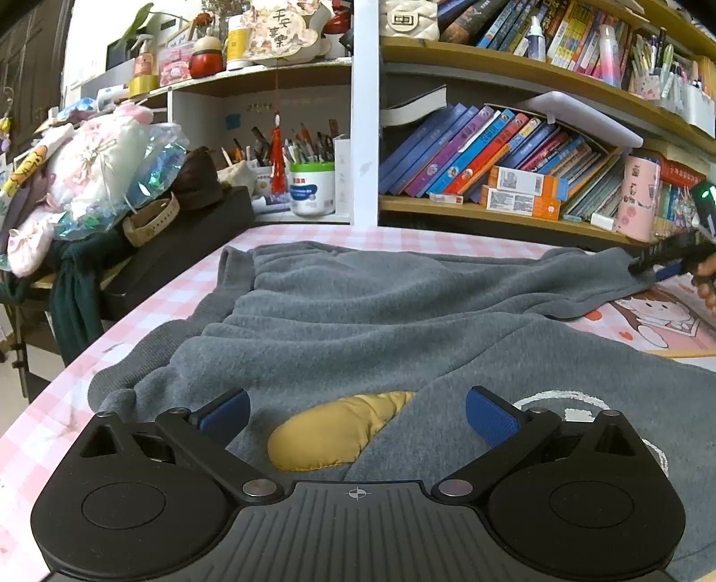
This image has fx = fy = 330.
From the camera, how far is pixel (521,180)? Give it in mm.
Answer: 500
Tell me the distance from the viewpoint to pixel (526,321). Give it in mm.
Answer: 224
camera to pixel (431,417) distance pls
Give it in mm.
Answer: 161
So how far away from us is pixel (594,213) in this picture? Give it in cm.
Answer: 51.9
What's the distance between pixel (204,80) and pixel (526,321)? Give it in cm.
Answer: 68.8
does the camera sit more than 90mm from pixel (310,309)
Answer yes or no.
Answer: yes
